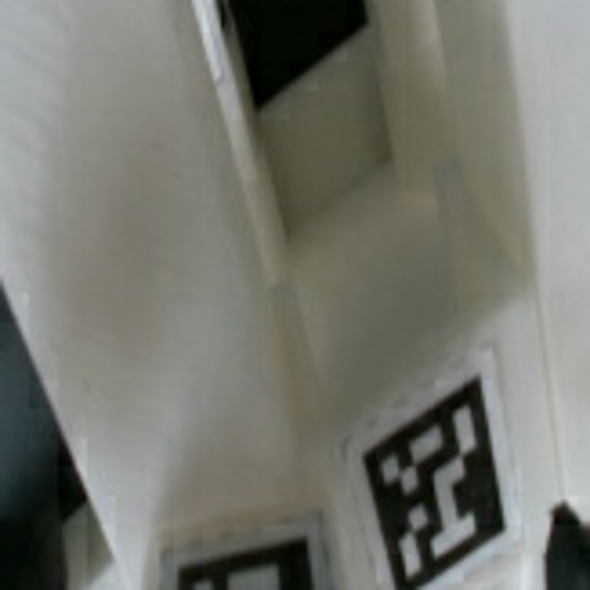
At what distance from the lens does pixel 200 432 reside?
0.300ft

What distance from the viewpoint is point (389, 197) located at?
176mm

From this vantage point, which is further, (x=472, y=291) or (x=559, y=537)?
(x=472, y=291)

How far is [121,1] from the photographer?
7.3 cm

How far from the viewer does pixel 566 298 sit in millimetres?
96

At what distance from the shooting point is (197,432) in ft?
0.300

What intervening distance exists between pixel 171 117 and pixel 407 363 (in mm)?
46

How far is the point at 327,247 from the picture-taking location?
16.9 centimetres

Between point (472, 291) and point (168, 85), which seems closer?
point (168, 85)

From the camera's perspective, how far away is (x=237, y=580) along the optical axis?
9.0 cm

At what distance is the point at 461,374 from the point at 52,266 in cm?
6.5

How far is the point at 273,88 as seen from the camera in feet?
0.594

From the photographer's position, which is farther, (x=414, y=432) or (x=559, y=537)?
(x=414, y=432)

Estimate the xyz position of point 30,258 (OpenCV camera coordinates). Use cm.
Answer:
(-3.8, -0.3, 8.0)

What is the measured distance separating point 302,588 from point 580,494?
0.177 feet

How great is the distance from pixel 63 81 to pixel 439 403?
6.6 centimetres

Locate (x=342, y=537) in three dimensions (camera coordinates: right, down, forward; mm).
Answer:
(8, 24, 102)

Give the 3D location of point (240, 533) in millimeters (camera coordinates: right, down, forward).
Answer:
(-9, 23, 96)

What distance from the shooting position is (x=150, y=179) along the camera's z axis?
80mm

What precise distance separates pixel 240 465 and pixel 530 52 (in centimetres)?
5.7
